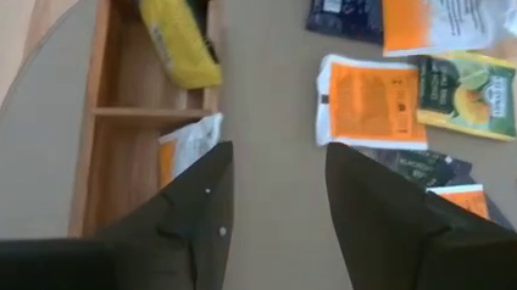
With respect to the orange tea packet at pixel <366, 89>, the fingertips show up on the left side of the frame.
To reach the orange tea packet at pixel <366, 89>, the wooden tray at pixel <124, 151> would have to move horizontally in the image, toward the right.
In the photo, the wooden tray at pixel <124, 151> appears, relative to the white Tazo packet at pixel <444, 17>, more to the left.
Toward the wooden tray at pixel <124, 151>, the orange tea packet at pixel <366, 89> must move in the image in this vertical direction: down.
Sliding the wooden tray at pixel <124, 151> over to the white Tazo packet at pixel <444, 17> would move it in the image in this vertical direction: up.
